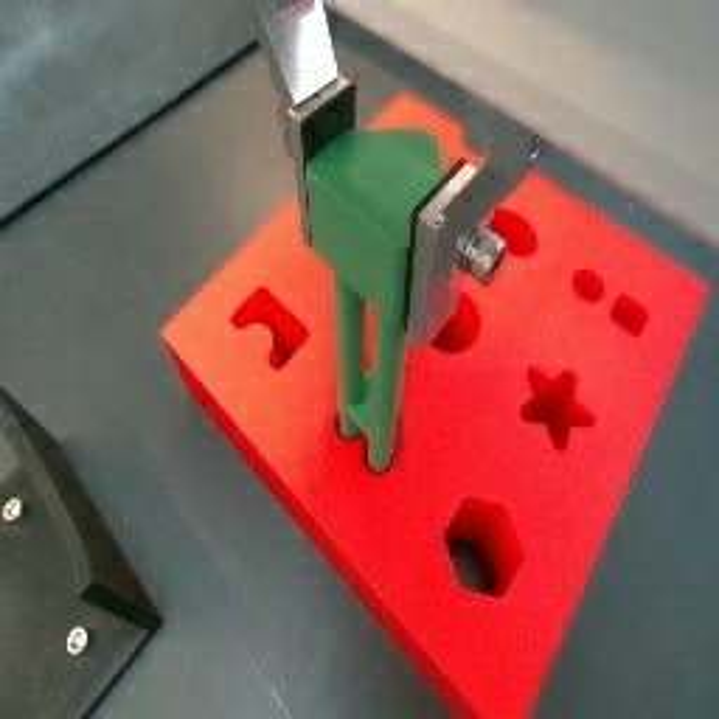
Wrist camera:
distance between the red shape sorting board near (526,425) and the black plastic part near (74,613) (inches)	10
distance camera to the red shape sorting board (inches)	9
